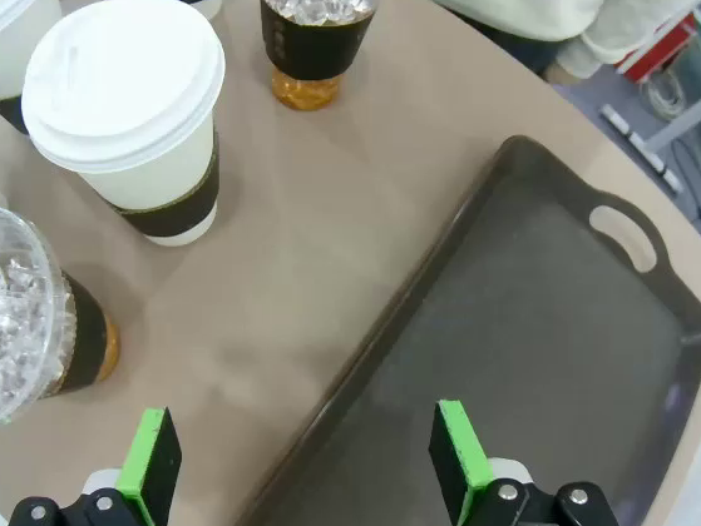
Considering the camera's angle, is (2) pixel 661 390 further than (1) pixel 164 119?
Yes

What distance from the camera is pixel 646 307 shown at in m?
0.358

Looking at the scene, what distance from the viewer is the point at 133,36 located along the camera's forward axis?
0.501ft

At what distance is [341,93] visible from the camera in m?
0.355

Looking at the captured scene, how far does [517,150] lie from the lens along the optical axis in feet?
1.136

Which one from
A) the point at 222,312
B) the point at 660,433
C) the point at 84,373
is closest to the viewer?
the point at 84,373

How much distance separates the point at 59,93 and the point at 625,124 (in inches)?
75.22

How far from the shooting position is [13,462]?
238 millimetres

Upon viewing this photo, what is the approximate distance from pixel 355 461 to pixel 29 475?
0.237 meters

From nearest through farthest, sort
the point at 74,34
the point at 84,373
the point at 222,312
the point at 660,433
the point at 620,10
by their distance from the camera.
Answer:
the point at 74,34 → the point at 84,373 → the point at 222,312 → the point at 660,433 → the point at 620,10

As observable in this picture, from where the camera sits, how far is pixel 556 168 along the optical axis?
348mm

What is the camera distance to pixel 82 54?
146 mm

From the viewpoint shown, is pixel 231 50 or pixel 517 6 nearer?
pixel 231 50

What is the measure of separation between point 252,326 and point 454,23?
0.346 metres

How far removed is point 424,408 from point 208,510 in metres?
0.164

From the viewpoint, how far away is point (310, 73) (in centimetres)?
29.0

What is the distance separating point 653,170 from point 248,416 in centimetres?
196.1

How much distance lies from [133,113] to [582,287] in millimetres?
349

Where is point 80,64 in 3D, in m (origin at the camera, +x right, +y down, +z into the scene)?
(-0.106, -0.079, 0.144)

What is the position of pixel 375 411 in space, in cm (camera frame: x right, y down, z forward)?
(1.7, 10.0, 29.5)

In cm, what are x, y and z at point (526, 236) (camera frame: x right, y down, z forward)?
(14.2, -2.2, 35.0)

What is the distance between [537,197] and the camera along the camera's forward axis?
1.185ft

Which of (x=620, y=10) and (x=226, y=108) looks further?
(x=620, y=10)
